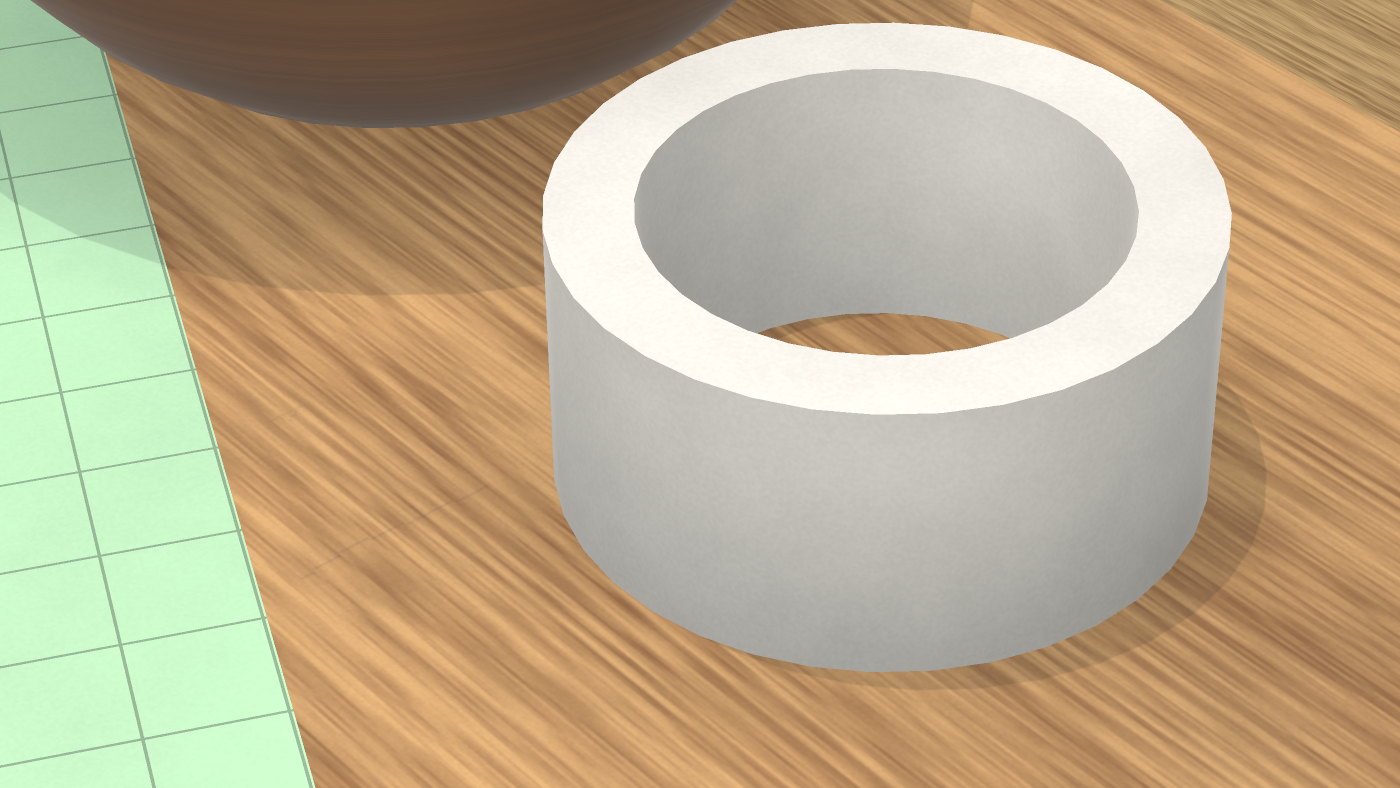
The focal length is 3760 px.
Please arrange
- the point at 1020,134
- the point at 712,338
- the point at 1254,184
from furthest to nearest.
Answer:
1. the point at 1254,184
2. the point at 1020,134
3. the point at 712,338

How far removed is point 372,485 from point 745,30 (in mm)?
146

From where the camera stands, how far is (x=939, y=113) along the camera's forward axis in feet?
1.970

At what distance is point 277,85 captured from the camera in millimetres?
627

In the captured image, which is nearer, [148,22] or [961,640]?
[961,640]

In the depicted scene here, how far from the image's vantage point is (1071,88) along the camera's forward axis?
59.2 cm

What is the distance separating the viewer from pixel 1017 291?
2.012 ft

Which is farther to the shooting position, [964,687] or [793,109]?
[793,109]

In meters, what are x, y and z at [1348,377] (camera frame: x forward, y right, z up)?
(0.610, 0.105, 0.003)

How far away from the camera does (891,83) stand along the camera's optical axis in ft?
1.964

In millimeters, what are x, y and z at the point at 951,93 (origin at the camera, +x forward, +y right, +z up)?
(597, 40, 48)

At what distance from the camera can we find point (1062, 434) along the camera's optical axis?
1.755 ft

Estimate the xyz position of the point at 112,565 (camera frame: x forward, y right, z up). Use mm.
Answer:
(576, -90, -26)

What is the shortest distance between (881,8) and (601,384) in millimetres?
175

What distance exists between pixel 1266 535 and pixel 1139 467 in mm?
38

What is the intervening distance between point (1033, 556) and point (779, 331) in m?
0.090

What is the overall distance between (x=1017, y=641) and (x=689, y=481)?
55mm

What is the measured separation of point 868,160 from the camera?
60.7cm

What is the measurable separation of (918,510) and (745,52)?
0.099 meters

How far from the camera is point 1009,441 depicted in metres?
0.532

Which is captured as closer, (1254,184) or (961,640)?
(961,640)

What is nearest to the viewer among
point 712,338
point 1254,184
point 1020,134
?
point 712,338

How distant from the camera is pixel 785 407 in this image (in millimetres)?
528
